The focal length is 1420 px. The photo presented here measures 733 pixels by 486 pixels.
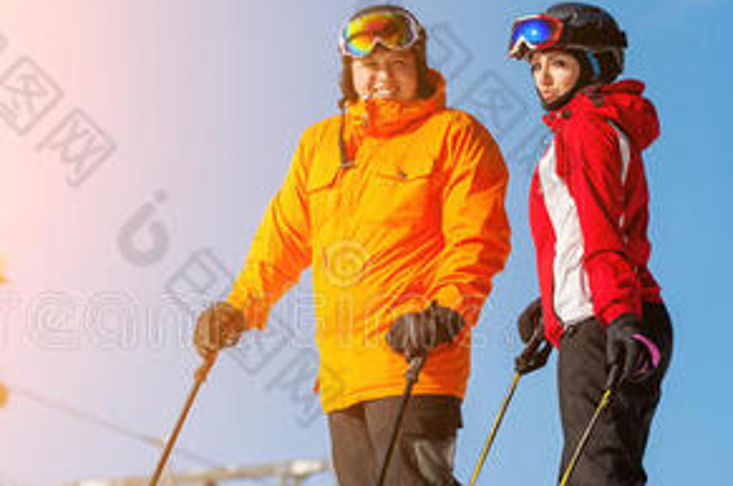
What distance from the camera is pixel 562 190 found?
3.68 m

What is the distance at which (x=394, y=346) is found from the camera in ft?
11.6

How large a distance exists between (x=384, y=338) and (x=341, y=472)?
42cm

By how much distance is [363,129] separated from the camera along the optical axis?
4.00m

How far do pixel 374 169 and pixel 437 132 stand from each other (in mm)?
197

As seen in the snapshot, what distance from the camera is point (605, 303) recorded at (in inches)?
136

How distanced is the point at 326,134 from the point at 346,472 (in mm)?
970

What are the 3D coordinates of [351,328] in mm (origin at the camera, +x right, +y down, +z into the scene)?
(-41, 231, 3836)

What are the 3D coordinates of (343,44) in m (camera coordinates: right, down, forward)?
(-0.07, -0.56, 4.03)

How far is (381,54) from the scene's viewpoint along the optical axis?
396 centimetres

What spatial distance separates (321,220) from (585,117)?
796 mm

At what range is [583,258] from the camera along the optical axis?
3.54 metres

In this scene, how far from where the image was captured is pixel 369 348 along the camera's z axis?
3782mm

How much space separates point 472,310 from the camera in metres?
3.67

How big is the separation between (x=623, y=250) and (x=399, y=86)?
2.79 ft

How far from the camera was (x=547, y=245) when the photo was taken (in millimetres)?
3733

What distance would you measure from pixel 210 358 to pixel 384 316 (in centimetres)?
58

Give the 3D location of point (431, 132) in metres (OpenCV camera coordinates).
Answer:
(0.18, -0.30, 3.90)
